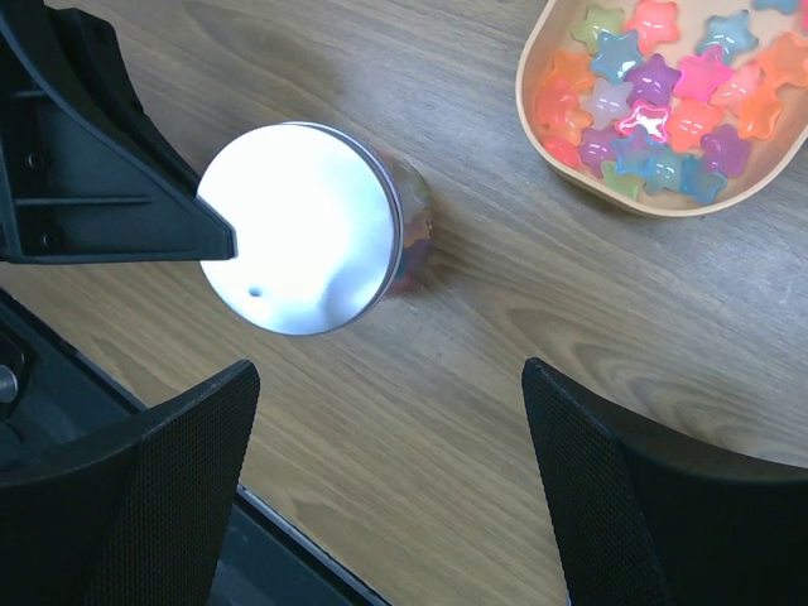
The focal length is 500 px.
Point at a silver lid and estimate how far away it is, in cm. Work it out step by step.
Location: (307, 201)
Opposite edges: (295, 123), (306, 334)
Apparent size = √((306 - 295)² + (334 - 123)²) = 211 px
True size ≈ 7.7 cm
Depth = focal length · true size / apparent size = 500 · 7.7 / 211 = 18.2 cm
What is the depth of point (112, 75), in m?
0.21
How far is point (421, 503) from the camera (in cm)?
27.6
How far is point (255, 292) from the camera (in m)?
0.19
